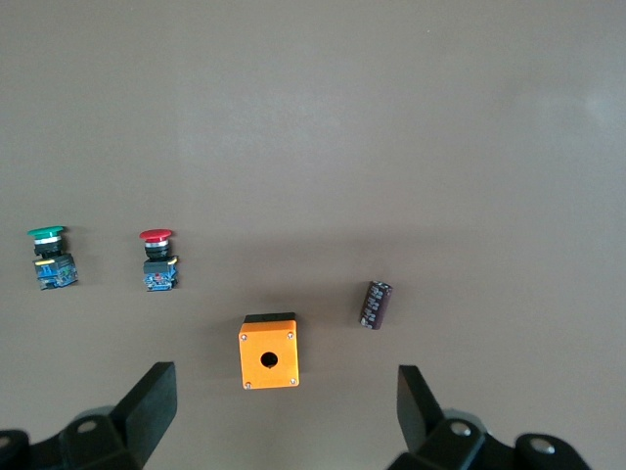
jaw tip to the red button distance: 37.8 centimetres
